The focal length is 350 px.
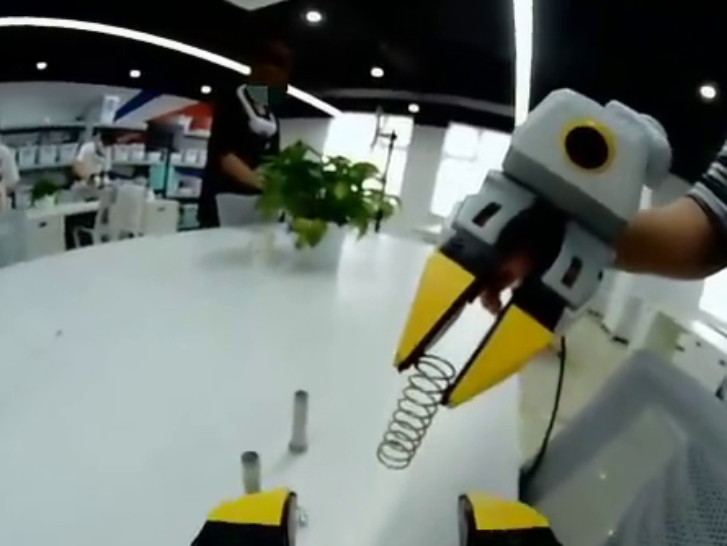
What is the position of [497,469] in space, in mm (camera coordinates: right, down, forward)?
(123, 177, 262)

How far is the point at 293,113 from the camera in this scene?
5.461 m

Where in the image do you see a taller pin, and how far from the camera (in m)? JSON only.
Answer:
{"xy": [299, 420], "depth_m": 0.253}

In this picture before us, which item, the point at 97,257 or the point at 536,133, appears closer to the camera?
the point at 536,133

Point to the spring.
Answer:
[414, 409]

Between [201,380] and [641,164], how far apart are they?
16.27 inches

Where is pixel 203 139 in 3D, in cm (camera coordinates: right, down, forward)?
(-235.2, -205.0, 449.2)

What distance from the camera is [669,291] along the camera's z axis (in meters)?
2.850

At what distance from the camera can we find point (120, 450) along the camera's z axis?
205 millimetres

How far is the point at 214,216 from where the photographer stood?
151.1 centimetres

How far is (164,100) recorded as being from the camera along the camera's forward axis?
423.1 centimetres

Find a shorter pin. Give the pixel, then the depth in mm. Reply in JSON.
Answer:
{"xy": [250, 471], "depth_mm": 171}

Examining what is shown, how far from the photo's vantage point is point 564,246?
153 millimetres

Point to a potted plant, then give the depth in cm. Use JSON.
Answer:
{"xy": [325, 190], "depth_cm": 84.7}

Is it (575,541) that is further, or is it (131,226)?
(131,226)

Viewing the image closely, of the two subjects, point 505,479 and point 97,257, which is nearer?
point 505,479

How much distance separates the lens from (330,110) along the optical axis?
5250 millimetres

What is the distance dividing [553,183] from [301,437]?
10.08 inches

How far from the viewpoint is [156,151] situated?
3476 millimetres

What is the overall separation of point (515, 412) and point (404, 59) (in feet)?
14.951

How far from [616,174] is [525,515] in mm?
156
